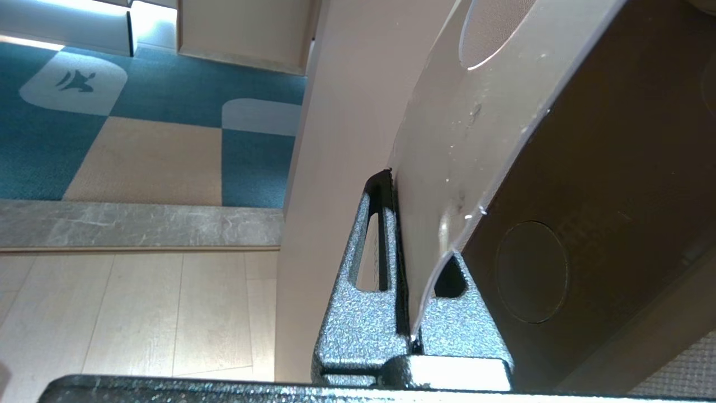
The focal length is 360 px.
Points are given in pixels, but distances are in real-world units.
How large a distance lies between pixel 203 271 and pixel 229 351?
30.6cm

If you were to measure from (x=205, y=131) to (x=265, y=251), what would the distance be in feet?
3.156

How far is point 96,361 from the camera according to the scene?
90.4cm

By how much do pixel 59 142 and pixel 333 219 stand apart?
1.654 m

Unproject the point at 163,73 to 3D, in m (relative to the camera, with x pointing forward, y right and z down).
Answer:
(2.356, -1.294, -0.869)

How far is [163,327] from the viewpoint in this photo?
1.009 metres

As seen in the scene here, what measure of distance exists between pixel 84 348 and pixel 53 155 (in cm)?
97.3

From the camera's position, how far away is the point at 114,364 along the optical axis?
909 mm

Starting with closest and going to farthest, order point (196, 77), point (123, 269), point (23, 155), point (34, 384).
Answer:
point (34, 384), point (123, 269), point (23, 155), point (196, 77)

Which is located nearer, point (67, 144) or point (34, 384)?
point (34, 384)

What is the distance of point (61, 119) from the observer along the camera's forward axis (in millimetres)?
1688

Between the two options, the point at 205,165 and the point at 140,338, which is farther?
the point at 205,165

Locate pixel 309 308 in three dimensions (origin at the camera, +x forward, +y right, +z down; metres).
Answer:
(0.619, -0.086, 0.177)

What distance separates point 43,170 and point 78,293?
68.4cm

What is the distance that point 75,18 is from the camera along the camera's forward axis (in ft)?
7.402

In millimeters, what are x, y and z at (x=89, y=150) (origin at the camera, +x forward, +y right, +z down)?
(1565, -1181, -243)

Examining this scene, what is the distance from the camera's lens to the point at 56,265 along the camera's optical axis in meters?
1.079

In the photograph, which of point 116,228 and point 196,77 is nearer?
point 116,228

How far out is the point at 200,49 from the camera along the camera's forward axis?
2744 millimetres

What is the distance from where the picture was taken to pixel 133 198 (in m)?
1.398

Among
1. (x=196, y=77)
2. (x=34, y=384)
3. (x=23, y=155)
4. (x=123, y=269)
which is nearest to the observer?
(x=34, y=384)

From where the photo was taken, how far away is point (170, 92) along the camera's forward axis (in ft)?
7.124

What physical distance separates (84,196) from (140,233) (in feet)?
1.050
